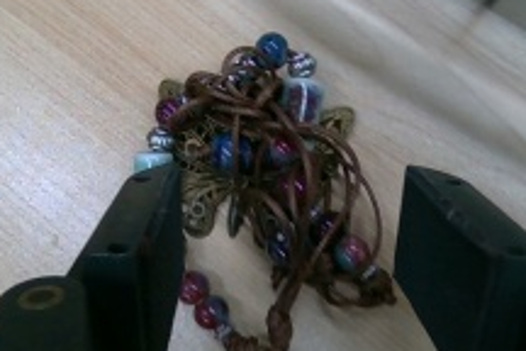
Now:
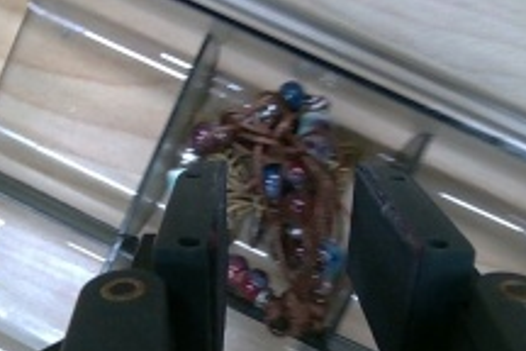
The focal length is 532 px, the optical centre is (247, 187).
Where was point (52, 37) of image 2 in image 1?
out of view
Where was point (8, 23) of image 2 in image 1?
out of view
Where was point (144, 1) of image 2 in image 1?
out of view
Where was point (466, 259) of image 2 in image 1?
on the gripper
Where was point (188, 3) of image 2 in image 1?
out of view
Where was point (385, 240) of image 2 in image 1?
on the gripper
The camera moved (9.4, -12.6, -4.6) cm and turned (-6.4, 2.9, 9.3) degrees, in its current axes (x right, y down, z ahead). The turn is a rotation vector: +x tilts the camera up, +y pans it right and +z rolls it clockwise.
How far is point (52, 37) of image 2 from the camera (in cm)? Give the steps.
In image 1: out of view, so can't triangulate
Estimated depth ≈ 15.8 cm
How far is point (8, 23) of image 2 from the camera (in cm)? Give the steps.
In image 1: out of view, so can't triangulate
Estimated depth ≈ 15.7 cm
